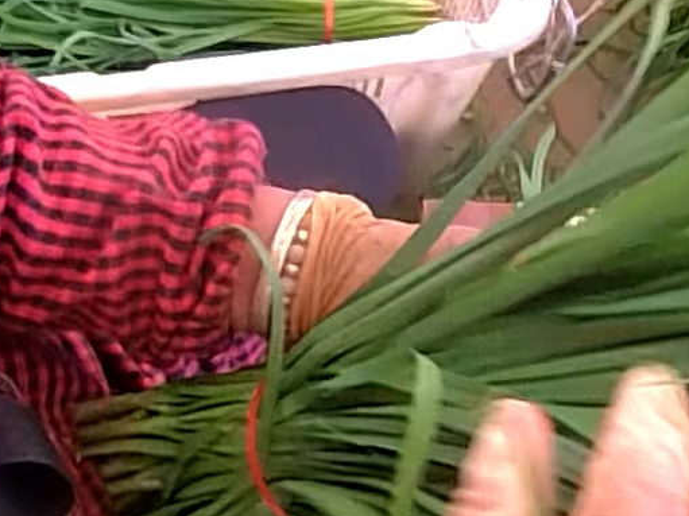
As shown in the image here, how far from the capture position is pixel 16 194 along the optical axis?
35.1 centimetres

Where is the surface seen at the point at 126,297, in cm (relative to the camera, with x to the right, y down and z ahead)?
(-9.2, 1.6, 37.1)

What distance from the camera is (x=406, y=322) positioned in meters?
0.311

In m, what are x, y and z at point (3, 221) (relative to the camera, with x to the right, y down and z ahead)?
(-0.140, -0.015, 0.355)

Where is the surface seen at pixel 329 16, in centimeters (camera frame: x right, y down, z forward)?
(-1.5, -23.4, 83.7)

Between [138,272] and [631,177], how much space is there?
0.206m

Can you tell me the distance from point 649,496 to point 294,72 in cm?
47.7

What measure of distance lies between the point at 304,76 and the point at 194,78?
0.255ft

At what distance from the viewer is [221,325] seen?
381 millimetres

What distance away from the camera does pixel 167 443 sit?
1.318 feet

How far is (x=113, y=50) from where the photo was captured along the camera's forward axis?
73.6 cm

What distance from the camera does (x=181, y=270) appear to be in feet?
1.209

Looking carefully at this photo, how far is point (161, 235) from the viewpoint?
358 mm

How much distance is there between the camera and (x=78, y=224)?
0.365 m

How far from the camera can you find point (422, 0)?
876mm
